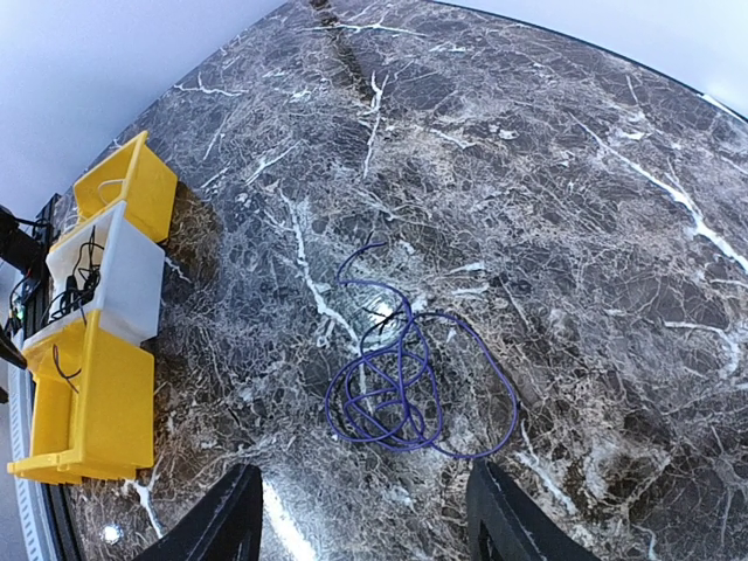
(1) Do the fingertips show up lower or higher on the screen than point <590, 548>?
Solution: higher
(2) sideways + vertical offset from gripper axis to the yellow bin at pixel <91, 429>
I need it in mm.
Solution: left 190, down 102
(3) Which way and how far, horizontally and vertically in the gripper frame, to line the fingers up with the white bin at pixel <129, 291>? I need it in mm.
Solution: left 208, down 56
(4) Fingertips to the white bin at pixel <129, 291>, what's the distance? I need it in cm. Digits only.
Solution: 30.6
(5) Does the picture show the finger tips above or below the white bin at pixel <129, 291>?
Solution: below
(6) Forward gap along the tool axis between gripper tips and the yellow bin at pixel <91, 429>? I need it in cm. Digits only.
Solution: 9.3
